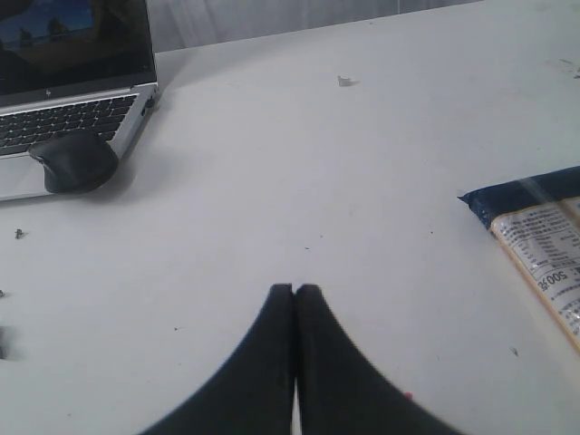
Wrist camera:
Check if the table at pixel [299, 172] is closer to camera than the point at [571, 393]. no
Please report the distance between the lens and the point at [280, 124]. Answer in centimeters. approx. 47.9 cm
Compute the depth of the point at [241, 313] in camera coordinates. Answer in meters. approx. 0.290 m
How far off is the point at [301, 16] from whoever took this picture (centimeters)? approx. 74.6 cm
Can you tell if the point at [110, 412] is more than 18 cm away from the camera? yes
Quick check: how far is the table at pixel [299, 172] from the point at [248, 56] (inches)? approx. 12.7 in
